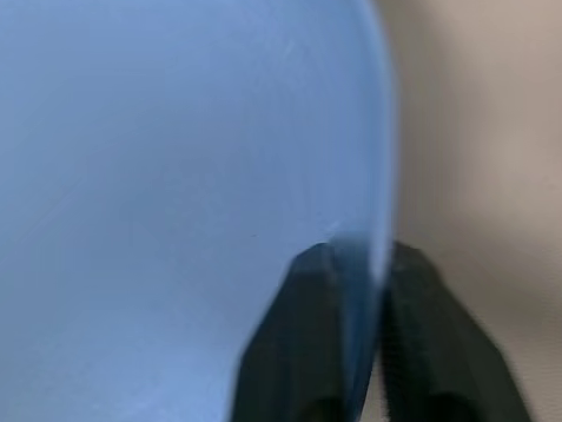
Depth of the spot at pixel <534, 177> from the viewer?
Around 98 mm.

Report the depth value at the spot at pixel <137, 176>.
Its depth is about 119 mm.

Need depth of the spot at pixel <225, 262> from the camera.
Its depth is about 108 mm.

Quick one: depth of the spot at pixel <379, 64>?
It's roughly 103 mm from the lens.

